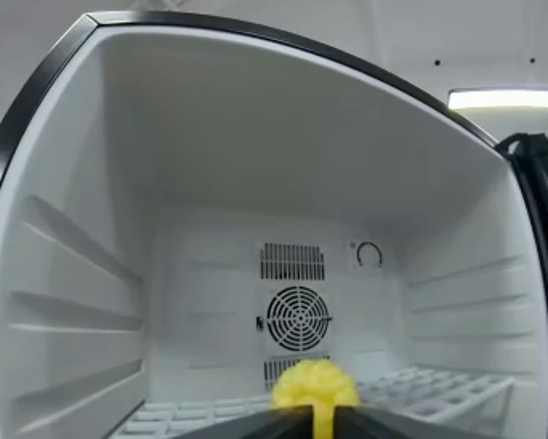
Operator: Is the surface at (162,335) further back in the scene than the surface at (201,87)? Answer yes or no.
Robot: yes
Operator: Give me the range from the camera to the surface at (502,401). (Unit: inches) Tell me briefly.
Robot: 5.3 inches or so.
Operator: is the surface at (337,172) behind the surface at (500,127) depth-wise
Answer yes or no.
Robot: no
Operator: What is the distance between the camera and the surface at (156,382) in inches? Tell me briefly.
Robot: Looks like 8.6 inches.
